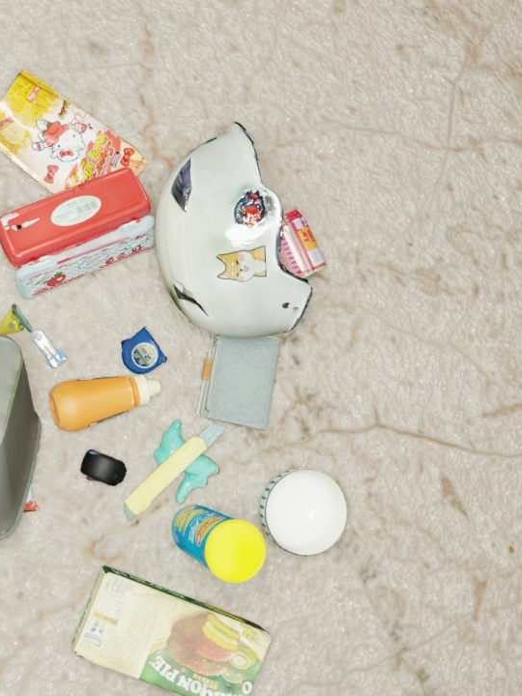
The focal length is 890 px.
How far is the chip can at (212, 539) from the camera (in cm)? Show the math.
Opposite edges: (180, 509), (260, 569)
Real size parallel to the image plane ≈ 12.5 cm
Size in pixels = √((260 - 180)² + (569 - 509)²) = 100 px
Distance from the camera = focal length × real size / size in pixels = 890 × 12.5 / 100 = 111.2 cm
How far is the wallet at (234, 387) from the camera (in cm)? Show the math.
Opposite edges: (248, 337), (234, 424)
Real size parallel to the image plane ≈ 12.0 cm
Size in pixels = √((248 - 234)² + (424 - 337)²) = 88 px
Distance from the camera = focal length × real size / size in pixels = 890 × 12.0 / 88 = 121.4 cm
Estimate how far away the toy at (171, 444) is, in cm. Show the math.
Opposite edges: (162, 434), (205, 485)
Real size parallel to the image plane ≈ 8.9 cm
Size in pixels = √((205 - 162)² + (485 - 434)²) = 67 px
Distance from the camera = focal length × real size / size in pixels = 890 × 8.9 / 67 = 118.2 cm
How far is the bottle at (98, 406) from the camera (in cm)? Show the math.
Opposite edges: (51, 415), (158, 380)
Real size parallel to the image plane ≈ 14.9 cm
Size in pixels = √((158 - 51)² + (415 - 380)²) = 113 px
Distance from the camera = focal length × real size / size in pixels = 890 × 14.9 / 113 = 117.4 cm
